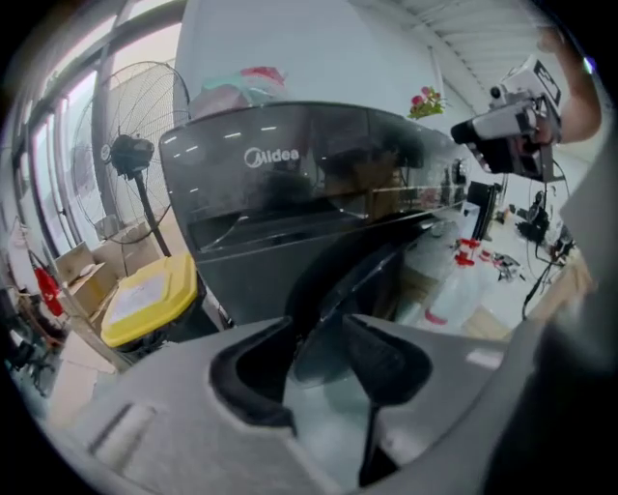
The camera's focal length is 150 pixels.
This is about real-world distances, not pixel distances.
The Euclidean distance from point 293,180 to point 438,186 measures 0.239m.
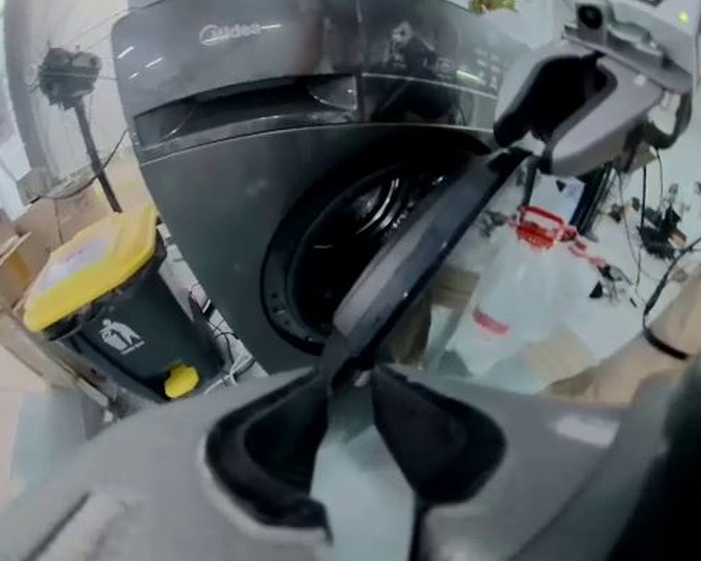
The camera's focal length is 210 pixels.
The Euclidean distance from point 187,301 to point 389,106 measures 0.695m.
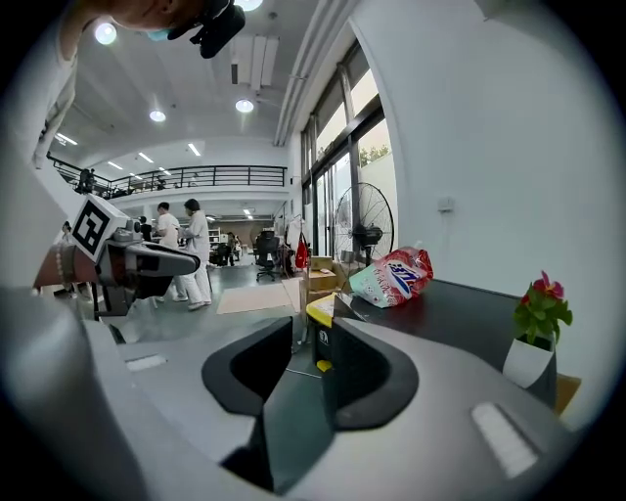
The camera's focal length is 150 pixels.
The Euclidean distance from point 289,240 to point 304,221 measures 0.589m.
